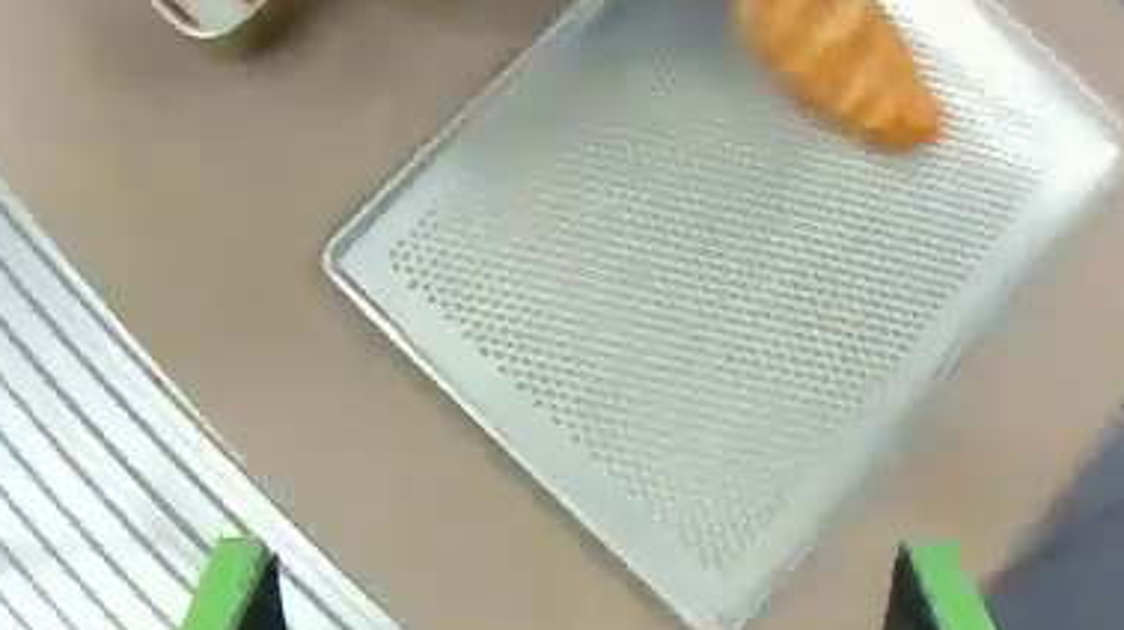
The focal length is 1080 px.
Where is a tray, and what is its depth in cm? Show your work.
Pixel: (694, 298)
Opposite edges: (550, 27), (924, 393)
Size in the image = √((924 − 550)² + (393 − 27)²) = 523 px
Actual size ≈ 30.5 cm
Distance = focal length × actual size / size in the image = 1080 × 30.5 / 523 = 63.0 cm
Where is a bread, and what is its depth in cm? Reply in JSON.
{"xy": [822, 37], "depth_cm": 58.9}
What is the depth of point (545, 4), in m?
0.64
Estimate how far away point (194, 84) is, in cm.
62.8
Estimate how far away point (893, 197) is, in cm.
61.6
